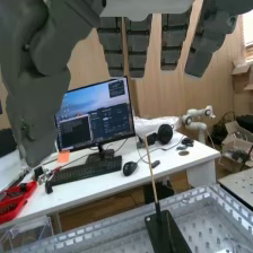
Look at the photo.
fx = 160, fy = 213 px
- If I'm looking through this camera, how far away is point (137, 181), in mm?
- ~740 millimeters
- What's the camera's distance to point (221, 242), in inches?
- ~12.3 inches
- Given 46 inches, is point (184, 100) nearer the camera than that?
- No
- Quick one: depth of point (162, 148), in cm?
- ~101.5 centimeters
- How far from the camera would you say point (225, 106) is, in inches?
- ~118.4 inches
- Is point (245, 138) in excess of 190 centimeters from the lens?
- Yes
